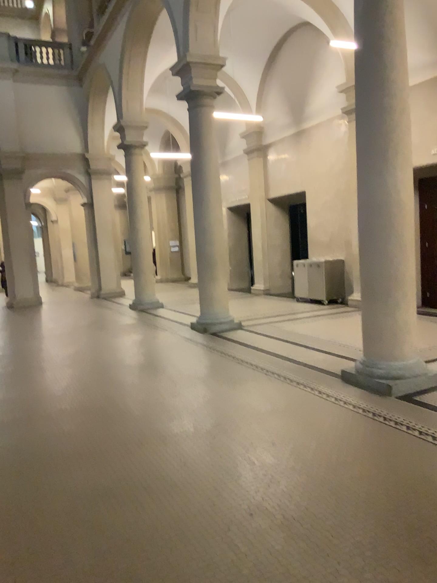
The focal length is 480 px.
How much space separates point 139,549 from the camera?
99.2 inches

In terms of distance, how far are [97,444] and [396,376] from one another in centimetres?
286

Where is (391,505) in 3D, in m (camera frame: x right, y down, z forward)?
(1.00, 1.26, 2.78)

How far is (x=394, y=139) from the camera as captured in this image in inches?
185

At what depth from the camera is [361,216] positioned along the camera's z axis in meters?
4.83

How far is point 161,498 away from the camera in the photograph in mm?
2994

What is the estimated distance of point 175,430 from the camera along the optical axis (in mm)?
4043

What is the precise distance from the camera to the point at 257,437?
3.83 metres

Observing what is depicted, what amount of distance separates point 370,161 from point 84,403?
3.69m

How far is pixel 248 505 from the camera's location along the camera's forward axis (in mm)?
2863

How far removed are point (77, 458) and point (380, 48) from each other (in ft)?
14.8

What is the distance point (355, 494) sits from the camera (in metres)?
2.92

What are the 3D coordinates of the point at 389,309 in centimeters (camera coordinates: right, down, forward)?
(172, 25, 484)

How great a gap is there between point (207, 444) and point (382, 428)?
141 cm

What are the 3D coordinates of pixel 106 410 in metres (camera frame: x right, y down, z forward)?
(-1.05, 1.19, 4.61)

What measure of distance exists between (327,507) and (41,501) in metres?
1.77

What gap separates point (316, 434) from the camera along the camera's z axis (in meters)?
3.81
